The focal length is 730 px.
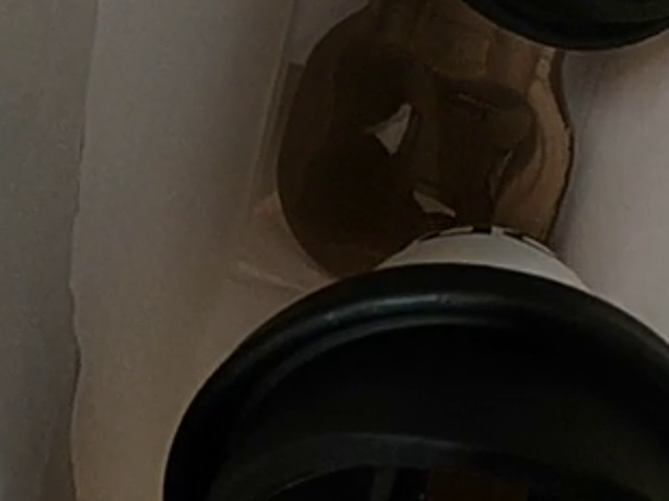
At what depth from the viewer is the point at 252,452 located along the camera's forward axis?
0.085 m

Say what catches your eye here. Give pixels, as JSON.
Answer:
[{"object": "brown pulp carrier", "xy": [424, 130]}]

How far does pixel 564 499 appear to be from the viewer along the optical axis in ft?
0.272

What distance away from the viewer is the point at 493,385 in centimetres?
8.4

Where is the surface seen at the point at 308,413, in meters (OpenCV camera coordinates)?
(-0.003, 0.019, 0.086)

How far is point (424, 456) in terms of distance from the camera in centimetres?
7.8

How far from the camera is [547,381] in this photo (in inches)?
3.37

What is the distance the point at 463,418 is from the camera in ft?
0.264

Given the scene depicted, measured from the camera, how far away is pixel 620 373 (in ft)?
0.290

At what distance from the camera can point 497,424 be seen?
0.080 metres
